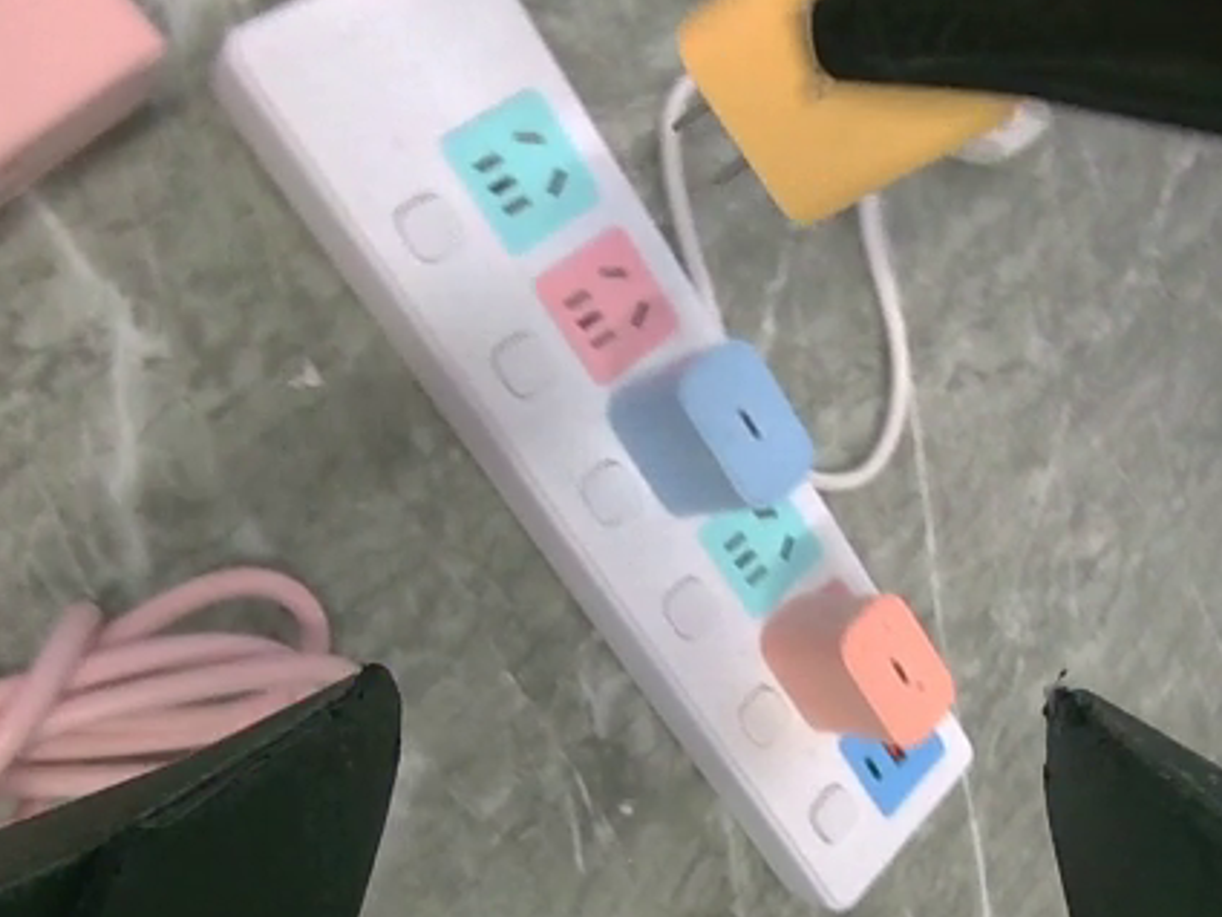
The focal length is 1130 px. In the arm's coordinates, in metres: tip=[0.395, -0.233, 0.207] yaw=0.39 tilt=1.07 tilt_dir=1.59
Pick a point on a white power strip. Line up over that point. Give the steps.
White power strip: pixel (399, 96)
Where the gripper would land: (359, 674)
Offset right in the image: about -0.005 m, after correcting for the viewing angle (in raw pixels, the point is right of the landing spot)
Offset up in the image: about 0.147 m
Image right, in the arm's axes = (cos(yaw), sin(yaw)) = (cos(0.39), sin(0.39)) = (0.925, 0.380)
Image up, in the arm's axes = (-sin(yaw), cos(yaw)) = (-0.380, 0.925)
Move = offset right * image right + offset up * image up = -0.005 * (0.925, 0.380) + 0.147 * (-0.380, 0.925) = (-0.060, 0.134) m
New position = tip + move = (0.395, -0.233) + (-0.060, 0.134) = (0.335, -0.099) m
Length of the move = sqrt((-0.060)^2 + 0.134^2) = 0.147 m
Lined up before moving (within 0.02 m)? 0.147 >= 0.02, so no
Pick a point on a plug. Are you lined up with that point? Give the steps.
Plug: pixel (854, 658)
Where the gripper would land: (359, 674)
Offset right in the image: about 0.115 m
Offset up in the image: about 0.006 m
Image right, in the arm's axes = (cos(yaw), sin(yaw)) = (cos(0.39), sin(0.39)) = (0.925, 0.380)
Image up, in the arm's axes = (-sin(yaw), cos(yaw)) = (-0.380, 0.925)
Move = offset right * image right + offset up * image up = 0.115 * (0.925, 0.380) + 0.006 * (-0.380, 0.925) = (0.104, 0.049) m
New position = tip + move = (0.395, -0.233) + (0.104, 0.049) = (0.499, -0.184) m
Length of the move = sqrt(0.104^2 + 0.049^2) = 0.115 m
Lined up (within 0.02 m)? 0.115 >= 0.02, so no
